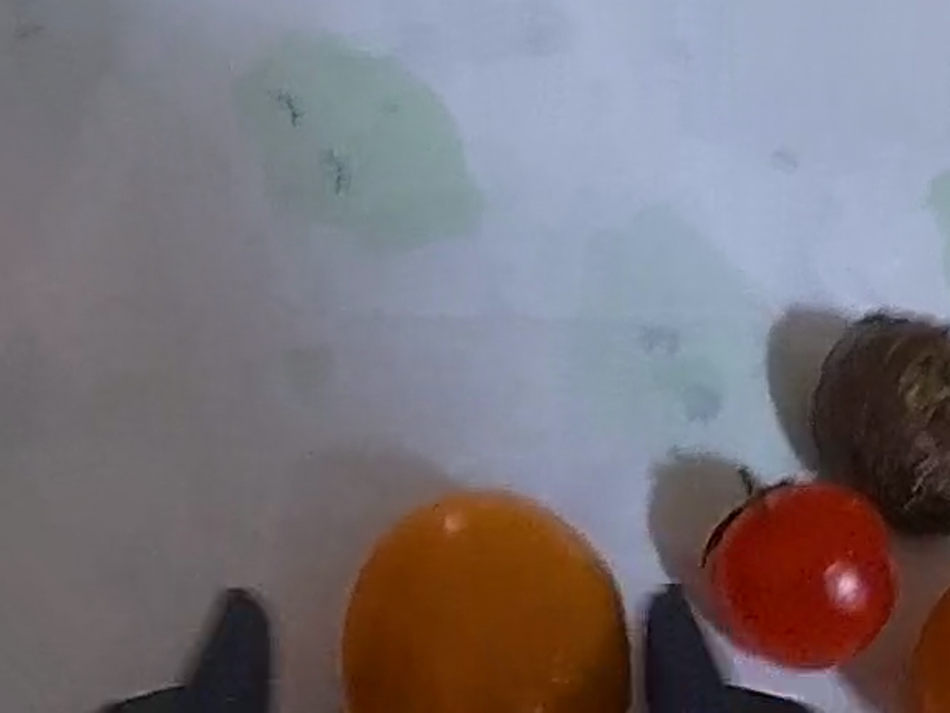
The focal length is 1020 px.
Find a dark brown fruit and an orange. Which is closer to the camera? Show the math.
Dark brown fruit: at (912, 413), depth ~ 15.5 cm
Orange: at (488, 645), depth ~ 11.1 cm
Depths: 11.1 < 15.5
Closer to the camera: orange
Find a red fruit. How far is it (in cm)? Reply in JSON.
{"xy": [801, 586], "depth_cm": 13.4}
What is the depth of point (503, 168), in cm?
20.8
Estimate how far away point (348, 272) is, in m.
0.185
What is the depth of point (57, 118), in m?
0.204
